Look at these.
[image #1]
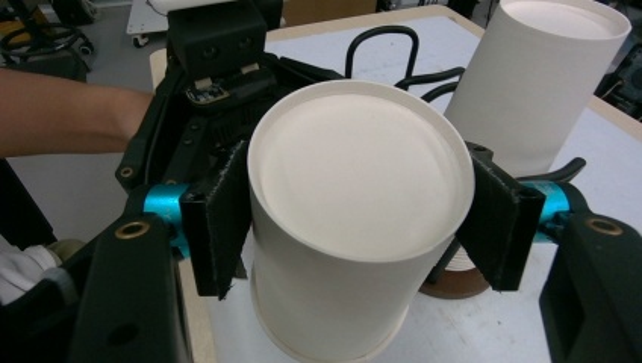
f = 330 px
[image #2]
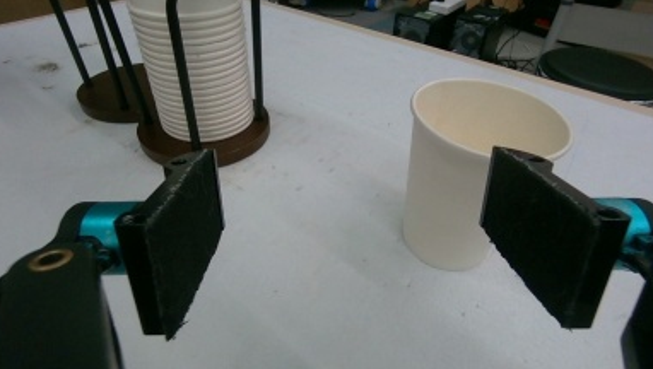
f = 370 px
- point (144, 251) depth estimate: 6.7 centimeters
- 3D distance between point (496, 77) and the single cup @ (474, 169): 32.0 centimeters
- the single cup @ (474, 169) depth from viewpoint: 16.2 centimeters
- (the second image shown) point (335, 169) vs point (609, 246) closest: point (609, 246)
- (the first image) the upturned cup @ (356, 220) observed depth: 7.7 centimeters
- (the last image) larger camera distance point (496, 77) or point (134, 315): point (496, 77)
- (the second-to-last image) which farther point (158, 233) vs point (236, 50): point (236, 50)
